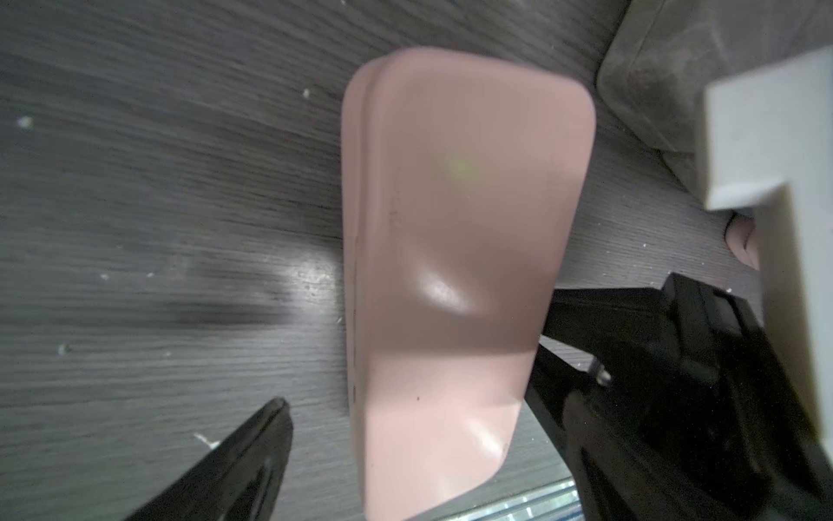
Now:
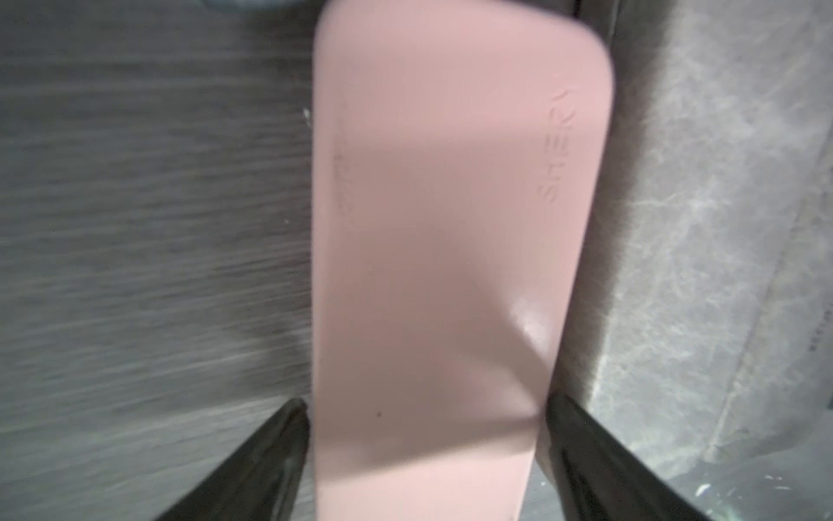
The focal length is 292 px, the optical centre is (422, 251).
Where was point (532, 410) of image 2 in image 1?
moved
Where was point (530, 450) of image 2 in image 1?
moved
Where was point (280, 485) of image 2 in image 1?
on the gripper
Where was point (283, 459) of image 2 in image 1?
on the gripper
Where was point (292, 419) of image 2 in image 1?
on the gripper
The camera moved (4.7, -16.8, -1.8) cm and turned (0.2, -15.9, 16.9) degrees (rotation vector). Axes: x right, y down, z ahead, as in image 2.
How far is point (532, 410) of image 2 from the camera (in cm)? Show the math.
Match in image 1: it moved, so can't triangulate
Depth by eye ≈ 8.3 cm
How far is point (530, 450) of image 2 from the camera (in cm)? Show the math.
Match in image 1: it moved, so can't triangulate
Depth by eye ≈ 8.7 cm
